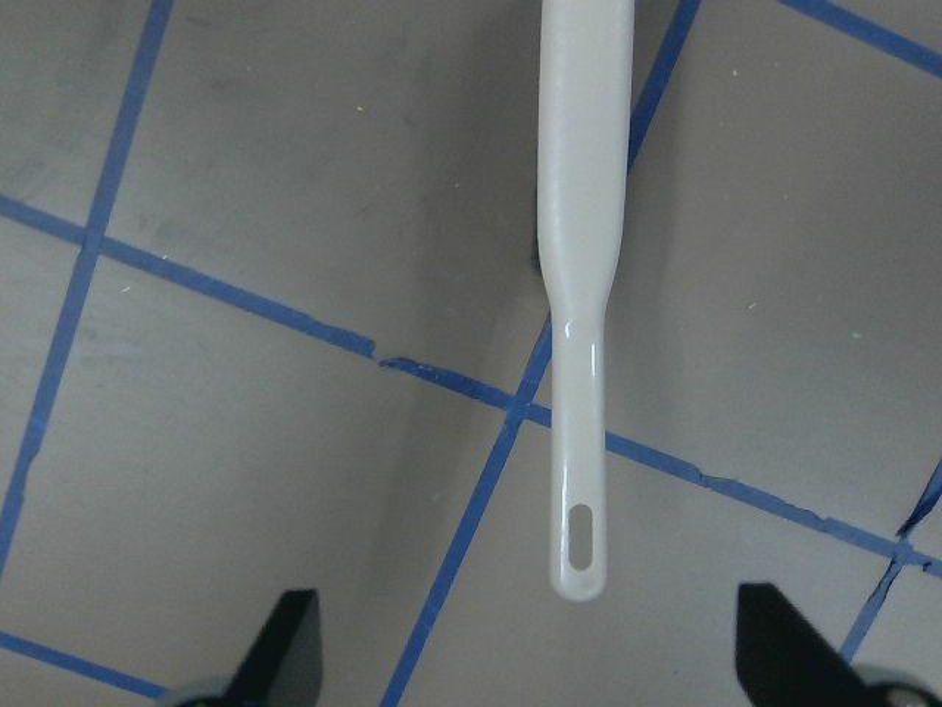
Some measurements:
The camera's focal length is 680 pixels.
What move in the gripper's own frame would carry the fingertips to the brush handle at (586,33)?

Right by 0.035 metres; up by 0.181 metres; forward by 0.144 metres.

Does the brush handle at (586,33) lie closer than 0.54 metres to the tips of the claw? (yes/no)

Yes.

